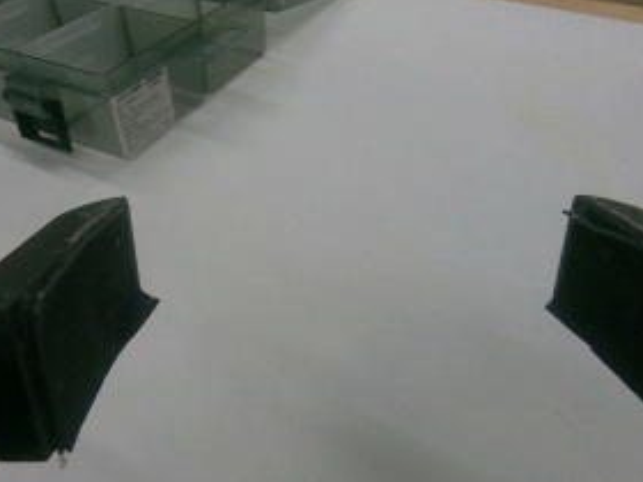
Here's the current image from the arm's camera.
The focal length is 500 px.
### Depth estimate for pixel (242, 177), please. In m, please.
0.216

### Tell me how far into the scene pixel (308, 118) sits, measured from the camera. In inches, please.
9.8

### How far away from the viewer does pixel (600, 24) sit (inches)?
13.3

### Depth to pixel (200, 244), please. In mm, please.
186

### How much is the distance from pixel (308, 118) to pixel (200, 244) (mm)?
98

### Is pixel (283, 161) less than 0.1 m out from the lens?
no

